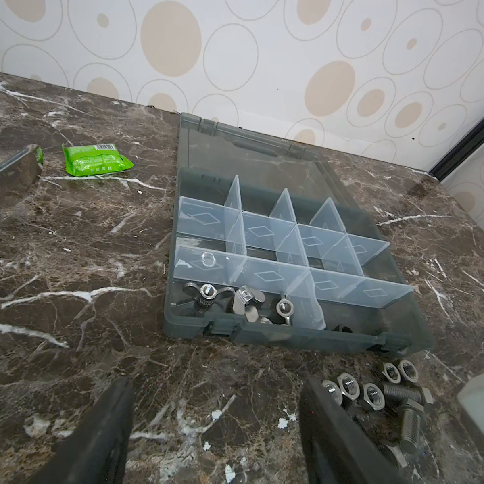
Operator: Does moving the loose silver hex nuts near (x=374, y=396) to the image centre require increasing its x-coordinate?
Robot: no
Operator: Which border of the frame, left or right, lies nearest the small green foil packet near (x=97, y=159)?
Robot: left
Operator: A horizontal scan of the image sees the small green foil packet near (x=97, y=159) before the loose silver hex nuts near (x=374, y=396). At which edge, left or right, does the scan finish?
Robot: right
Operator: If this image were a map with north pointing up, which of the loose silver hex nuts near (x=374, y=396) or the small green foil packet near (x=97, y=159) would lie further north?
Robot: the small green foil packet
